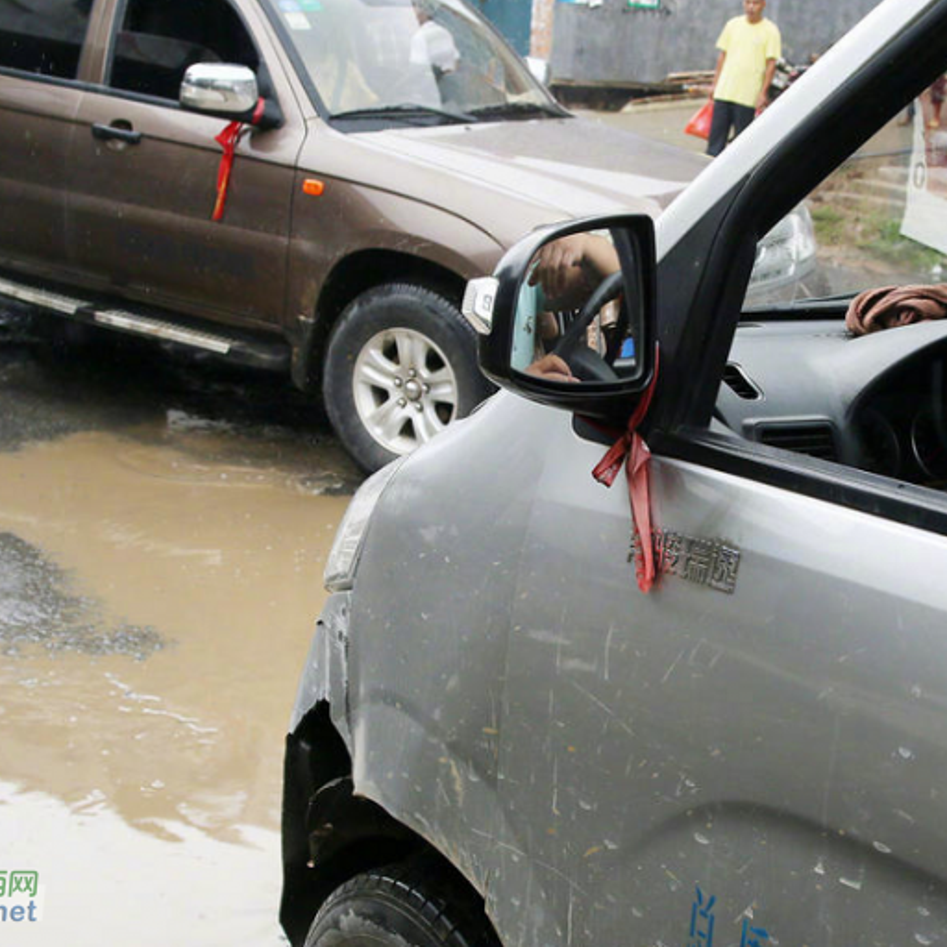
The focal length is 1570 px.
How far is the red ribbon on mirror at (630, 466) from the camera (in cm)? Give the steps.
Edge pixels: (656, 347), (658, 574)
Physical size ≈ 27.0 cm
Size in pixels = √((658 - 656)² + (574 - 347)²) = 227 px
Distance = focal length × physical size / size in pixels = 1570 × 27.0 / 227 = 186.7 cm
